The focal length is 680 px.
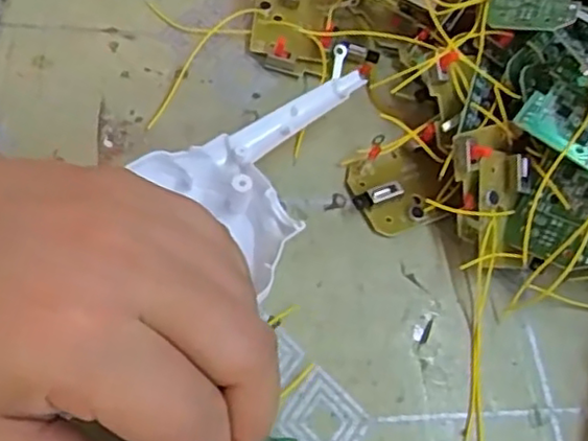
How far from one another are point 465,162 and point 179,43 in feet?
0.429

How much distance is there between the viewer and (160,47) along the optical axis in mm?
284

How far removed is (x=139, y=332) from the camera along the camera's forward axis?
149 millimetres

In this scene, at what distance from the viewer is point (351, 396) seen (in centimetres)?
22.1

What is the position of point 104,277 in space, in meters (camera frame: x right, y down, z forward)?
(-0.041, 0.012, 0.148)

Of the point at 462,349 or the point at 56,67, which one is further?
the point at 56,67

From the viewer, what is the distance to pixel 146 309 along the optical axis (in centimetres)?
15.1

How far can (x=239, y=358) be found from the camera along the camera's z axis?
159mm

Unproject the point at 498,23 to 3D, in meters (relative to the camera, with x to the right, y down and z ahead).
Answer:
(0.080, -0.077, 0.264)

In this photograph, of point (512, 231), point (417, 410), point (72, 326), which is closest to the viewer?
point (72, 326)

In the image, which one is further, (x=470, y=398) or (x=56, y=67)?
(x=56, y=67)

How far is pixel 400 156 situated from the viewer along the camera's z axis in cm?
27.1

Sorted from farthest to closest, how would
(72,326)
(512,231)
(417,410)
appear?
(512,231)
(417,410)
(72,326)

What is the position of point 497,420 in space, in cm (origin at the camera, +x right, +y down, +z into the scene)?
(6.8, 6.7, 22.5)

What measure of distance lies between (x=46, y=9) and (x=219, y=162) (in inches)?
4.31

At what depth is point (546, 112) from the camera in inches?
9.56

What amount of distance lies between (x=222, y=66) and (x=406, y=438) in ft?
0.539

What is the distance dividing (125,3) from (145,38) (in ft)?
0.075

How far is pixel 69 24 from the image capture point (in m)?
0.282

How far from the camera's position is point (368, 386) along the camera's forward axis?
22.4 centimetres

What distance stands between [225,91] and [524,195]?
0.125 metres

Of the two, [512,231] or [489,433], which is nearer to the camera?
[489,433]
